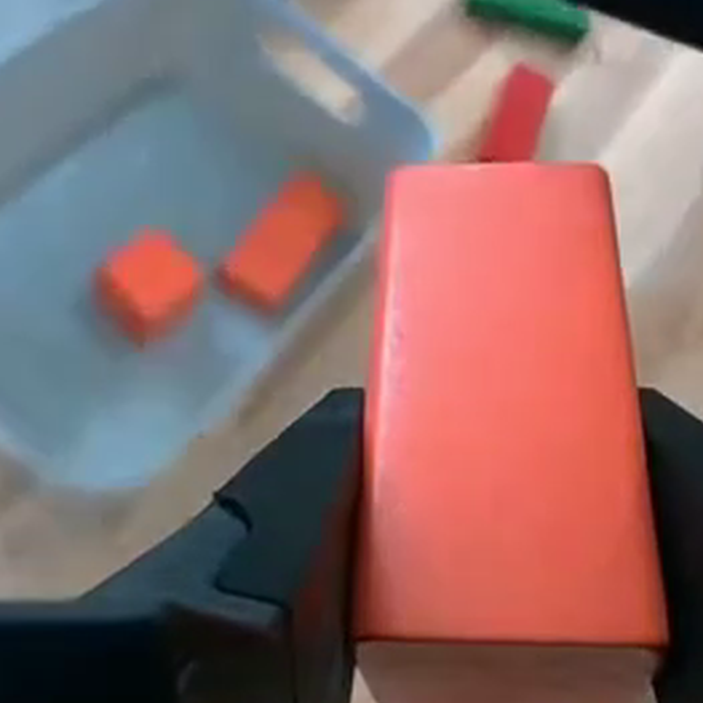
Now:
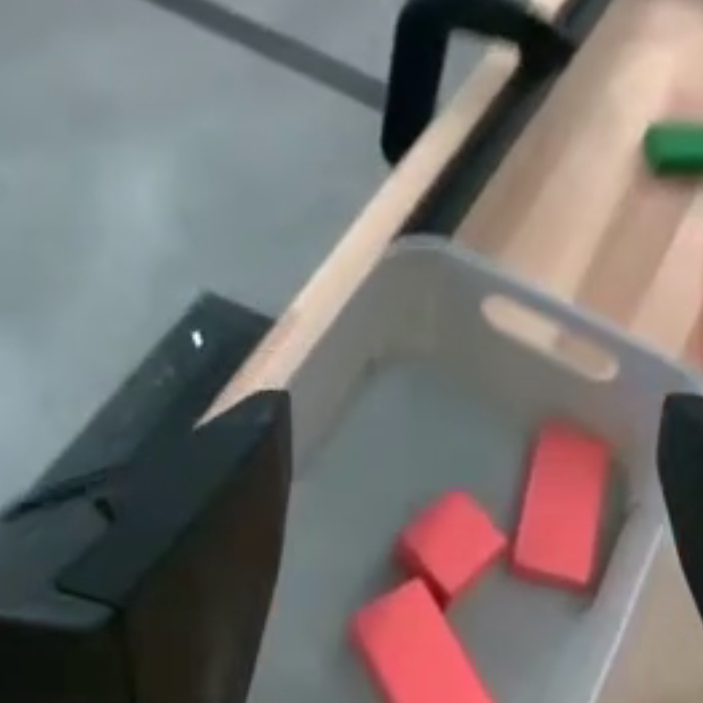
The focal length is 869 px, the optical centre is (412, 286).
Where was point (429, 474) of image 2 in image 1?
[180, 188]
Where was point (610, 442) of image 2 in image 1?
[354, 198]
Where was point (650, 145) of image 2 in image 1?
out of view
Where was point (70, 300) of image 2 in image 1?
out of view
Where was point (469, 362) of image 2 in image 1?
[243, 100]
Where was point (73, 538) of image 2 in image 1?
on the gripper
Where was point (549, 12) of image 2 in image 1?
out of view
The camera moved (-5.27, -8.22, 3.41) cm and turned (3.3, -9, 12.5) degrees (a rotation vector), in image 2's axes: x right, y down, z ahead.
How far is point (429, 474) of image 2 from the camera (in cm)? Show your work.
Same point in image 1: (180, 188)
Lens distortion: small
Corrected for the turn = (180, 188) rotated by (-3.3, 9, -12.5) degrees = (311, 276)
Shift in y = 276 - 474 = -198 px
Pixels from centre = 276 - 286 = -10 px
Depth = (focal length × move down - pixels from centre × move ahead) / shift = (869 × (-8.22) - (-10) × 3.41) / (-198) = (-7143.18 - (-34.1)) / (-198) = -7109.08 / (-198) = 35.9 cm
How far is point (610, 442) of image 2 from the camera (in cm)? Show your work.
Same point in image 1: (354, 198)
Lens distortion: small
Corrected for the turn = (354, 198) rotated by (-3.3, 9, -12.5) degrees = (478, 248)
Shift in y = 248 - 442 = -194 px
Pixels from centre = 248 - 286 = -38 px
Depth = (focal length × move down - pixels from centre × move ahead) / shift = (869 × (-8.22) - (-38) × 3.41) / (-194) = (-7143.18 - (-129.58)) / (-194) = -7013.6 / (-194) = 36.2 cm
